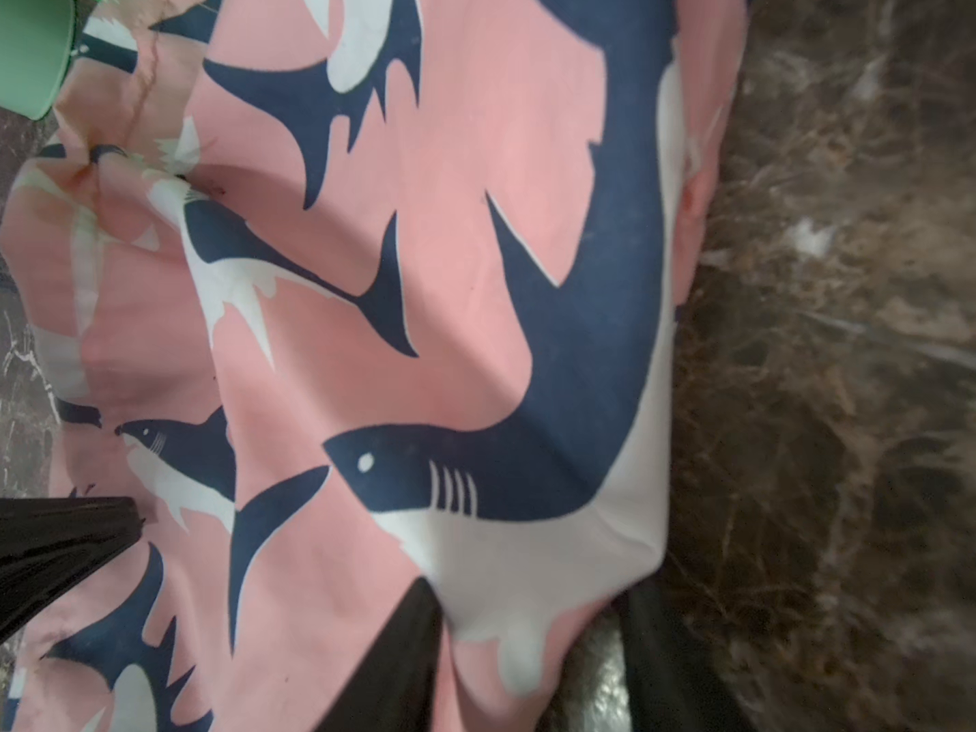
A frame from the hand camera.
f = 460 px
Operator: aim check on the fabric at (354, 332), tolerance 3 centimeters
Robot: No.
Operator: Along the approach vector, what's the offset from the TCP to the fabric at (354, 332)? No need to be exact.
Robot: ~2 inches.
